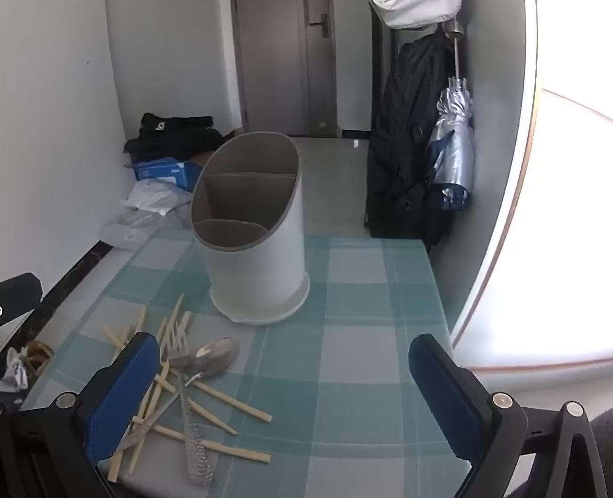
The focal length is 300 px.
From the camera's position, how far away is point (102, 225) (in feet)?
3.564

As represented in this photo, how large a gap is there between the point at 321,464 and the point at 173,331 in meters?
0.207

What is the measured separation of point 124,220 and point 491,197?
1.276 meters

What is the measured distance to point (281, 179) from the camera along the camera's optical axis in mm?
273

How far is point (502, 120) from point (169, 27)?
6.065ft

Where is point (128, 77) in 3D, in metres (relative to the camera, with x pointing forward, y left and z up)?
(1.111, 0.860, 0.852)

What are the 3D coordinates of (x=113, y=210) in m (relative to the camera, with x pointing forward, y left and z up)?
(1.145, 0.868, 0.177)

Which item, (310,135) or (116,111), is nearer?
(116,111)

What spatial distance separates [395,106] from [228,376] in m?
0.465

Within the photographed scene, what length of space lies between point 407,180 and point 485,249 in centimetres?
19.2

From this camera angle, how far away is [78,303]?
0.862m

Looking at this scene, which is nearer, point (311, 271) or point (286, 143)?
point (286, 143)

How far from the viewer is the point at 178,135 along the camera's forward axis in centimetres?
118.4

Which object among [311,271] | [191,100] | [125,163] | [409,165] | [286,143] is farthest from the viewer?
[191,100]

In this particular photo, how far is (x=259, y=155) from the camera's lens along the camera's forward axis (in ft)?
0.995

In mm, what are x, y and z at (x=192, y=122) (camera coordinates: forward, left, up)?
(1375, 581, 660)

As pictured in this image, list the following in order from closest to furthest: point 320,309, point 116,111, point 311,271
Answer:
point 320,309 → point 311,271 → point 116,111

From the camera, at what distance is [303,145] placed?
88.46 inches

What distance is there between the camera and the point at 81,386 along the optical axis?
0.221 meters

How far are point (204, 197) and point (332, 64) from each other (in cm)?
228.3

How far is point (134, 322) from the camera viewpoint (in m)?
0.304

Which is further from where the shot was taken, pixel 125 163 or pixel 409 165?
pixel 125 163

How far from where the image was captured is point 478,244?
0.409 metres
